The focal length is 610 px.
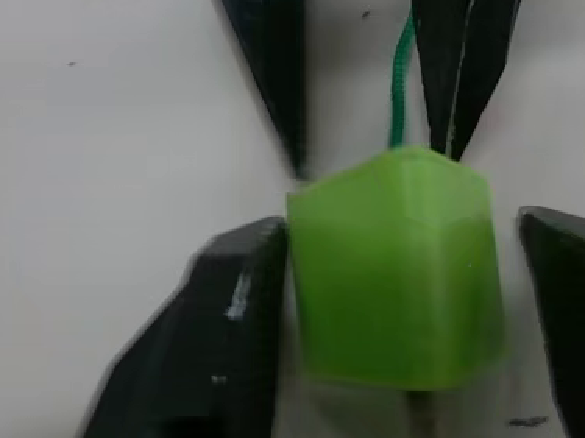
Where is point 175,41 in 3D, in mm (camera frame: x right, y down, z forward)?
(-21, -33, 113)

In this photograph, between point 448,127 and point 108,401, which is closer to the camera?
point 108,401

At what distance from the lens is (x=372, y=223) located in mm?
82

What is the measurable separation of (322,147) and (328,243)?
0.073ft

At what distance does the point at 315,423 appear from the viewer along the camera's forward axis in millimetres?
90

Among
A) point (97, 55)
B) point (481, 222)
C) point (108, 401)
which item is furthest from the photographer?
point (97, 55)

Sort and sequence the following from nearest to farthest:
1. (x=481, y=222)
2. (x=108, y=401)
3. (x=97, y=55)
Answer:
(x=108, y=401), (x=481, y=222), (x=97, y=55)

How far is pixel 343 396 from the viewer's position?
0.091 m

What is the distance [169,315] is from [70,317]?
3.6 cm

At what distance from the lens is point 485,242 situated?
85 mm

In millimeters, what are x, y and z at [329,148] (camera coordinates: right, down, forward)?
(6, -12, 103)

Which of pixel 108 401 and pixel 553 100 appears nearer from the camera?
pixel 108 401

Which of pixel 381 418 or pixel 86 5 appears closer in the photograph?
pixel 381 418

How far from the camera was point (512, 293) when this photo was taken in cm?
9.3

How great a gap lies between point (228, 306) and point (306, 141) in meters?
0.042

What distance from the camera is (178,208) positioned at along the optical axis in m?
0.102

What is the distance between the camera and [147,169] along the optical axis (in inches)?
4.13

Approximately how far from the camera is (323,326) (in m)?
0.086

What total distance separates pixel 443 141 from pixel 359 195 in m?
0.022

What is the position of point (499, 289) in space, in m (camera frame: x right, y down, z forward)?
(0.029, 0.010, 0.085)

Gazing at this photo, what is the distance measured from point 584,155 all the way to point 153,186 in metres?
0.072

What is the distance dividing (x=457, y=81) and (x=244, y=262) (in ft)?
0.143

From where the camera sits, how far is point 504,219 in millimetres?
96
